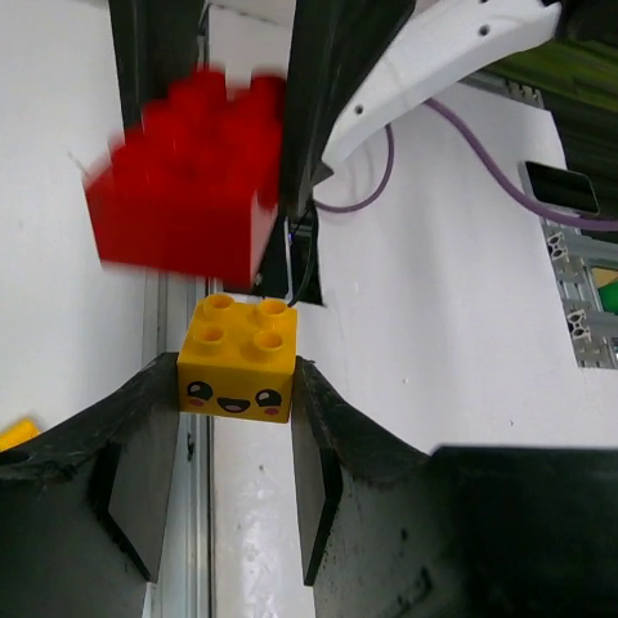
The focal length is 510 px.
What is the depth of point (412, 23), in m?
0.383
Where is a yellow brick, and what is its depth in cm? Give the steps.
Pixel: (236, 359)
Endpoints: (181, 350), (294, 363)
Size in pixels = √((294 − 181)² + (363 − 350)²) = 114 px
True size ≈ 3.1 cm
Distance = focal length × true size / size in pixels = 510 × 3.1 / 114 = 13.9 cm
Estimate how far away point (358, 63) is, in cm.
13.5
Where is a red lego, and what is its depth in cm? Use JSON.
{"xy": [182, 200], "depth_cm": 9.1}
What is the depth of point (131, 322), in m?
0.477
